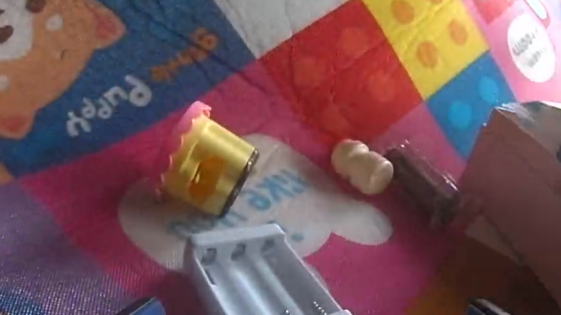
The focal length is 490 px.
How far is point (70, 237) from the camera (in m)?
0.209
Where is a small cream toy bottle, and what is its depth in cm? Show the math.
Position in the image: (363, 165)
Endpoints: (334, 148), (387, 185)
Span in pixels = sqrt((387 - 334)^2 + (185 - 148)^2) = 65 px
True span ≈ 4.4 cm
Depth = focal length * true span / span in pixels = 490 * 4.4 / 65 = 33.2 cm
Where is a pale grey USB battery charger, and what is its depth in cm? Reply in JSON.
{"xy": [272, 309], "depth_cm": 20.0}
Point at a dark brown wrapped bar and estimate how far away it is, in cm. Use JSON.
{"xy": [424, 185], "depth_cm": 31.1}
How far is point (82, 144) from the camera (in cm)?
27.8
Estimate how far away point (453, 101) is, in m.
0.397
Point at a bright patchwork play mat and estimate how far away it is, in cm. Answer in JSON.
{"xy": [104, 173], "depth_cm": 26.2}
